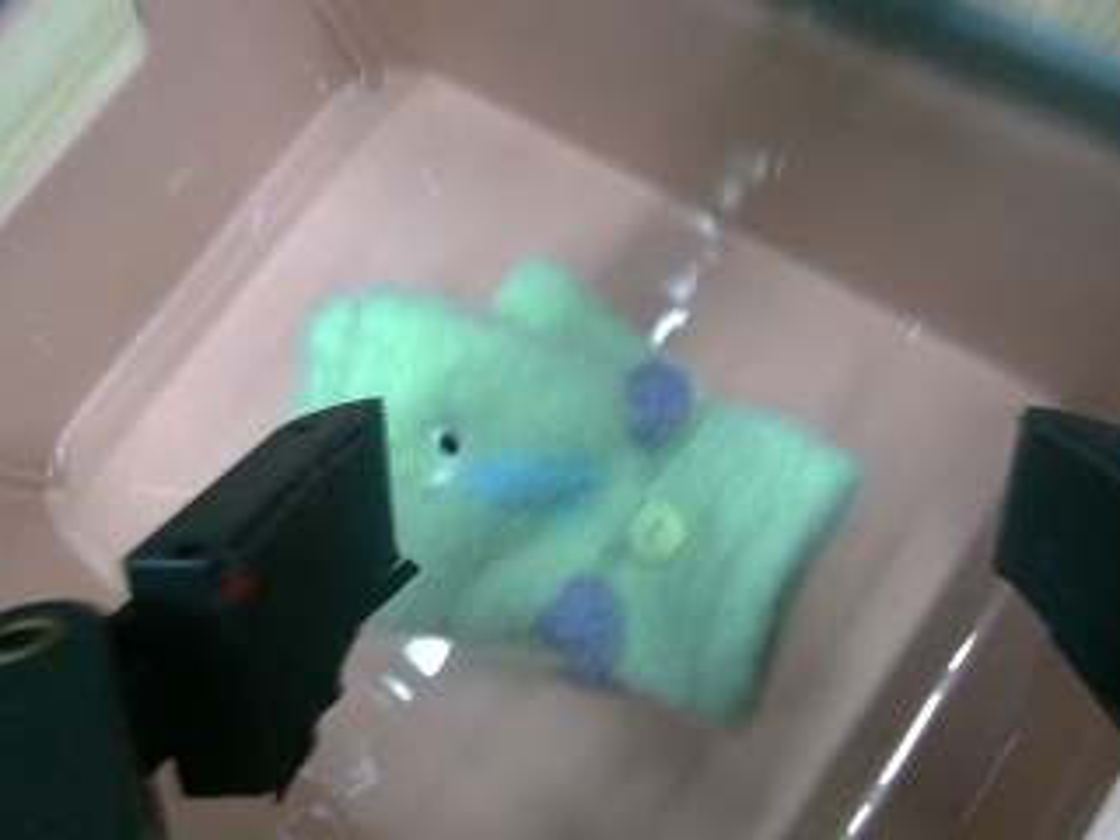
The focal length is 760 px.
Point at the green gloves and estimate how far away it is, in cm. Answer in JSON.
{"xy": [586, 526], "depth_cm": 14.8}
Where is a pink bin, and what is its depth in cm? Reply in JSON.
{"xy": [974, 211], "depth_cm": 14.0}
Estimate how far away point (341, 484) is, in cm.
8.5
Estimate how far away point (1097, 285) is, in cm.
13.5
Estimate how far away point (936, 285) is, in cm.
16.6
